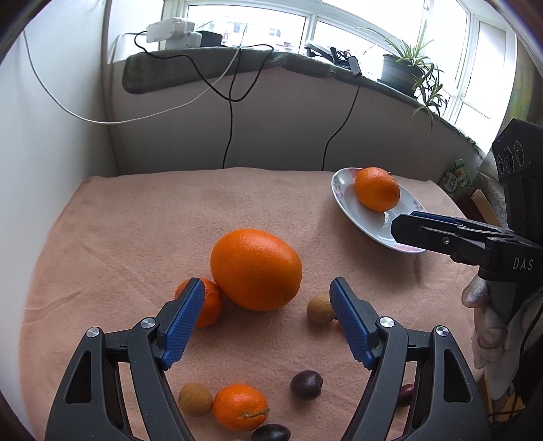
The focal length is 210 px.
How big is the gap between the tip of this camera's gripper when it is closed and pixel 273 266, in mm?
19

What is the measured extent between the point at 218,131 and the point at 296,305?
0.365 meters

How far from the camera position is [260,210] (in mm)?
261

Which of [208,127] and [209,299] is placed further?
[208,127]

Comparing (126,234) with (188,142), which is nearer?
(126,234)

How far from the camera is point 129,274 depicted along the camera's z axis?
0.171 metres

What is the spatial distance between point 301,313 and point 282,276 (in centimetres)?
5.4

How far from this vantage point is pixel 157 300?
0.527 feet

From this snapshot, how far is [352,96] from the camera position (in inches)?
15.41

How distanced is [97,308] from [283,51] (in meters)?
0.494

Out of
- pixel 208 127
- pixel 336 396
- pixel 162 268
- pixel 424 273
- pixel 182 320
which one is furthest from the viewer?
pixel 208 127

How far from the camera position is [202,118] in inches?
14.39

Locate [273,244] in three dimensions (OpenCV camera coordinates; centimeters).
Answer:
(0.5, 1.4, 15.7)

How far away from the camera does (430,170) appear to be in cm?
63.8

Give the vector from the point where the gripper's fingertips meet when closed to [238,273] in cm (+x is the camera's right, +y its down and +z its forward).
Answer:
(-2.0, -0.1, 1.5)

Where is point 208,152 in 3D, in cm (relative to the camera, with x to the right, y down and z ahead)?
(-12.8, -15.9, 42.2)

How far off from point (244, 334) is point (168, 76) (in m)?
0.428

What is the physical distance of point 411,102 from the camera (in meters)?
0.417

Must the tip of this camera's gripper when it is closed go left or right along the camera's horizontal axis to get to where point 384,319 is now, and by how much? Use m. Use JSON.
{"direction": "right", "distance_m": 0.051}

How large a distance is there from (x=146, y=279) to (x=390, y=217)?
1.118 ft

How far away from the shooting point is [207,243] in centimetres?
21.5

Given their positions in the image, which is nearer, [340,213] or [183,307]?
[183,307]

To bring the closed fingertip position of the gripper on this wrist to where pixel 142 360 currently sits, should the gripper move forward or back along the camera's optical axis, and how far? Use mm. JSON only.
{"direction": "back", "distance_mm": 79}

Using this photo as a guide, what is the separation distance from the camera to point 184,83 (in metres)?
0.305

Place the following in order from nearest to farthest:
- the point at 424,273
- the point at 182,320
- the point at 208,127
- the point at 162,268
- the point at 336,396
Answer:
the point at 182,320 < the point at 336,396 < the point at 162,268 < the point at 424,273 < the point at 208,127

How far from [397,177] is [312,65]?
31.5 centimetres

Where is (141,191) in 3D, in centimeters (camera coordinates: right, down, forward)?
(-17.9, -4.8, 25.4)
